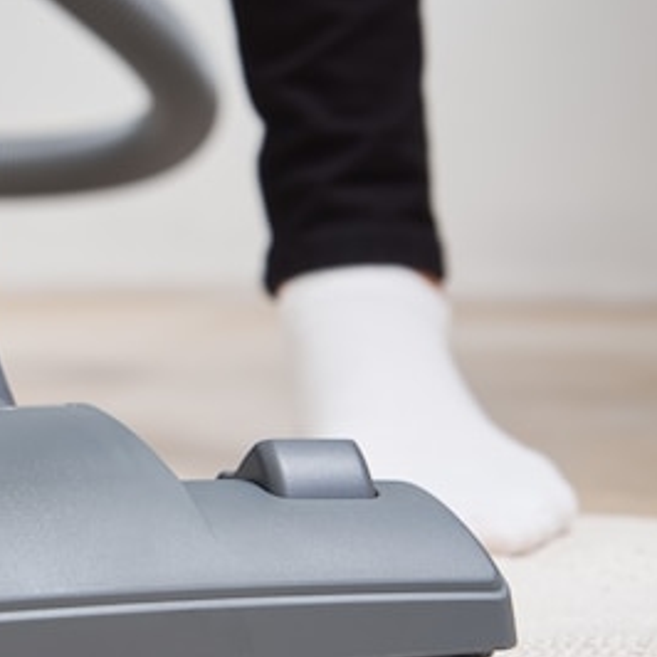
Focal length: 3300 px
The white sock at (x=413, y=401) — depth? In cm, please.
131.1
